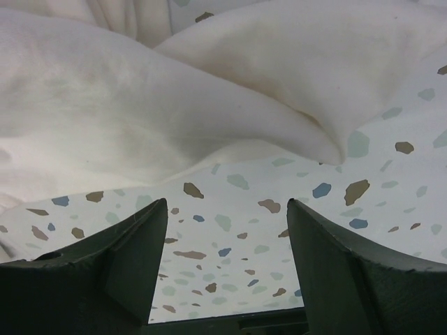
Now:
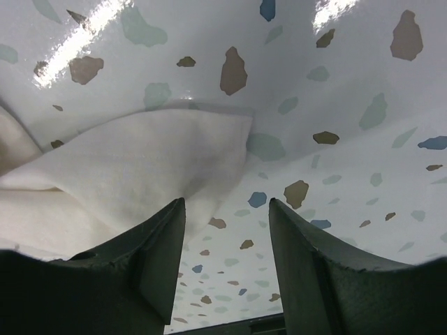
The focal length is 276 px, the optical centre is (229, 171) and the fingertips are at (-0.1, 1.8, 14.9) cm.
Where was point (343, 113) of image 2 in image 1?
[428, 130]
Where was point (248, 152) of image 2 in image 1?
[346, 144]
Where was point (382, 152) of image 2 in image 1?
[437, 169]
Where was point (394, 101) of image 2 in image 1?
out of view
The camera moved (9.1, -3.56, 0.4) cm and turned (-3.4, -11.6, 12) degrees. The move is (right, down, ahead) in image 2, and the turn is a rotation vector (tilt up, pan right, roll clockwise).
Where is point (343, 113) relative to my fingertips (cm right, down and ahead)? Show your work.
Match in image 1: (428, 130)
Lens distortion: small
Without the rotation = (428, 130) rotated by (3.4, 11.6, -12) degrees = (514, 47)
Disparity in x = 514 − 343 = 171 px
Pixels from centre = 514 − 229 = 285 px
Depth = (focal length × move right − pixels from centre × move ahead) / disparity = (276 × 9.1 − 285 × 0.4) / 171 = (2511.6 − 114) / 171 = 2397.6 / 171 = 14.0 cm
Right of the camera = (x − centre x) × depth / focal length = (343 − 229) × 14.0 / 276 = 5.8 cm
Down from the camera = (y − centre y) × depth / focal length = (113 − 171) × 14.0 / 276 = -2.9 cm
Offset = (right, down, depth) − fingertips = (5.8, -2.9, 14.0) − (-0.1, 1.8, 14.9) = (5.9, -4.7, -0.9) cm
If I closed now, would that point be between the fingertips? no
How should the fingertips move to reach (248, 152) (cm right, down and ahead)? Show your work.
Match in image 1: (346, 144)
Lens distortion: small
Without the rotation = (346, 144) rotated by (3.4, 11.6, -12) degrees = (409, 90)
Disparity in x = 409 − 248 = 161 px
Pixels from centre = 409 − 229 = 180 px
Depth = (focal length × move right − pixels from centre × move ahead) / disparity = (276 × 9.1 − 180 × 0.4) / 161 = (2511.6 − 72) / 161 = 2439.6 / 161 = 15.2 cm
Right of the camera = (x − centre x) × depth / focal length = (248 − 229) × 15.2 / 276 = 1.0 cm
Down from the camera = (y − centre y) × depth / focal length = (152 − 171) × 15.2 / 276 = -1.0 cm
Offset = (right, down, depth) − fingertips = (1.0, -1.0, 15.2) − (-0.1, 1.8, 14.9) = (1.1, -2.8, 0.3) cm
If I closed now, would that point be between the fingertips? no
